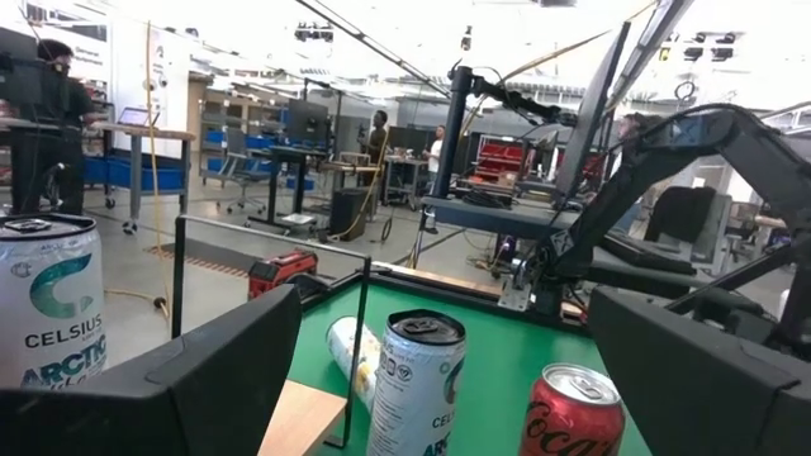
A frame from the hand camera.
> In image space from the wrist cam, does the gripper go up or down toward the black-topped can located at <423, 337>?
Down.
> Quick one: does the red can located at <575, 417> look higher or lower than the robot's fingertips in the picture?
Lower.
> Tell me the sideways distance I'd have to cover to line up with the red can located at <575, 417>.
Right by 4 inches.
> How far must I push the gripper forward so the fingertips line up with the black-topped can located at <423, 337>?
Around 5 inches.
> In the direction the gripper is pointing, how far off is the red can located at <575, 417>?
Around 4 inches.
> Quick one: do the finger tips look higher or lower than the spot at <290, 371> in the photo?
Higher.
